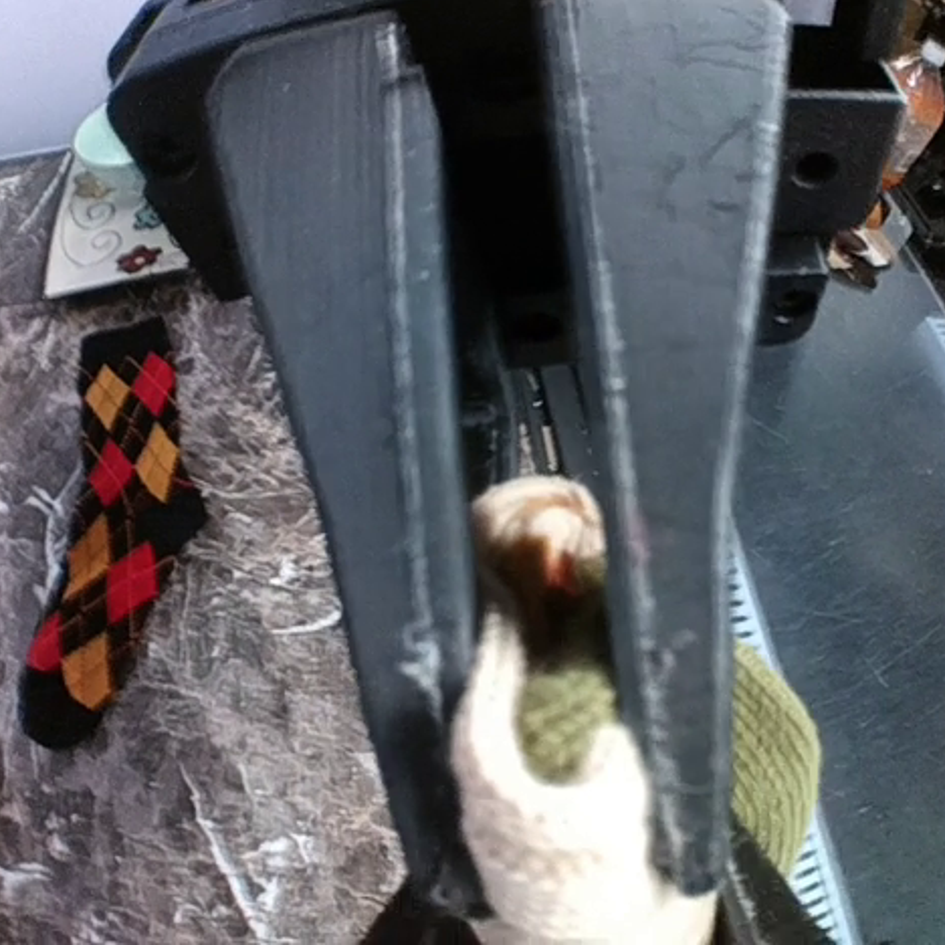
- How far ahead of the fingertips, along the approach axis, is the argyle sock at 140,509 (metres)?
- about 0.268 metres
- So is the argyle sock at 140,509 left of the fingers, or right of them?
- left
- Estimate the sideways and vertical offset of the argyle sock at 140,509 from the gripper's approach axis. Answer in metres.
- 0.277 metres left and 0.093 metres down
